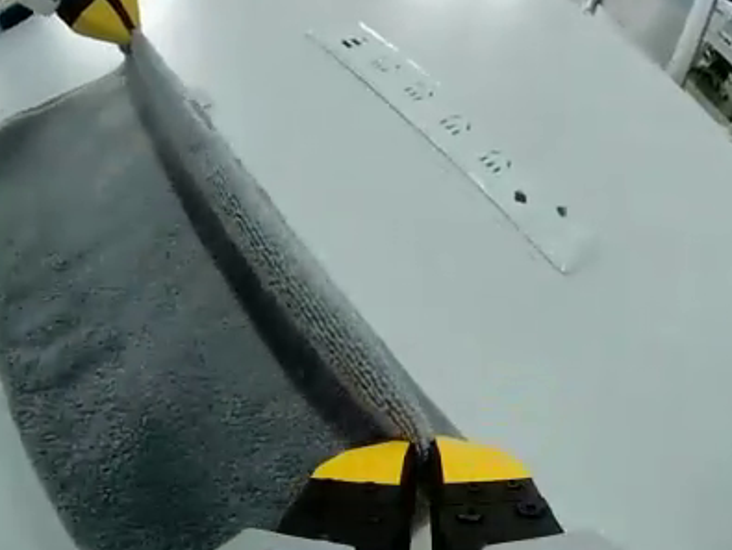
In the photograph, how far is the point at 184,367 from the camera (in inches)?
5.99

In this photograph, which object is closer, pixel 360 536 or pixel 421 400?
pixel 360 536

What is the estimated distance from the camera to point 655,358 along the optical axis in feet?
0.66

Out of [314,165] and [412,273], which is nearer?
[412,273]

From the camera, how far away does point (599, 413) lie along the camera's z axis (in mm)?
179

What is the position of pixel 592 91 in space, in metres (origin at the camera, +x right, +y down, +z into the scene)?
(0.248, -0.207, 0.350)

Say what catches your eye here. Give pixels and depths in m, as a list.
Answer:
- long white power strip (458,152): 0.252 m

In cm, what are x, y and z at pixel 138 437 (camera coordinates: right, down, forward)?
(-9.7, 6.8, 13.4)

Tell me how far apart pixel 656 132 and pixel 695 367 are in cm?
30.0

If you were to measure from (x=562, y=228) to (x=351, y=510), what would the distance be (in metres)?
0.23

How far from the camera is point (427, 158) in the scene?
245 millimetres

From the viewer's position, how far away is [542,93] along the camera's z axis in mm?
319

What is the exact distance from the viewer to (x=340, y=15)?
0.32 metres

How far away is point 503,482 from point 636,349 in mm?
184

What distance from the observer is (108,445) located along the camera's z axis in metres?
0.13

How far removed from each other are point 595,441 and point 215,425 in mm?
188

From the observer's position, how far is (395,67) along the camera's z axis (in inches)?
11.47

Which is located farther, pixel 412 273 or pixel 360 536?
pixel 412 273
